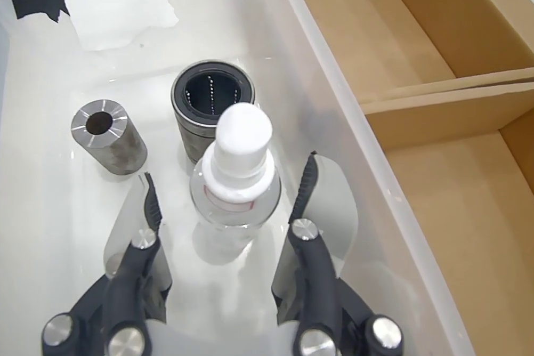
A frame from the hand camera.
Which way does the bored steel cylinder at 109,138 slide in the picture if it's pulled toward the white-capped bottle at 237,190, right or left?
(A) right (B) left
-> A
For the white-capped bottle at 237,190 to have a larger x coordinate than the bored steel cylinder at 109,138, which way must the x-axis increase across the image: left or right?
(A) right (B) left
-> A
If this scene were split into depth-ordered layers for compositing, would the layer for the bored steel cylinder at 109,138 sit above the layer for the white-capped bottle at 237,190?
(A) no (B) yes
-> A
